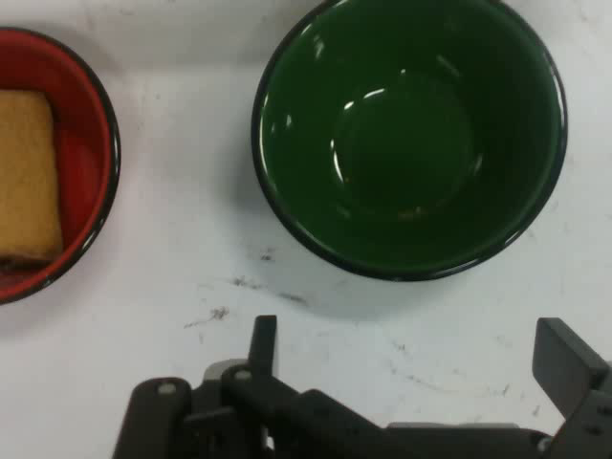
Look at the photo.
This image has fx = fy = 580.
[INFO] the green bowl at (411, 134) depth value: 34.8 cm.
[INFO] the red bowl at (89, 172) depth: 36.6 cm.
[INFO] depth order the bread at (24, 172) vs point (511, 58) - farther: The bread at (24, 172).
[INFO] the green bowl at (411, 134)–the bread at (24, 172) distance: 23.3 cm.
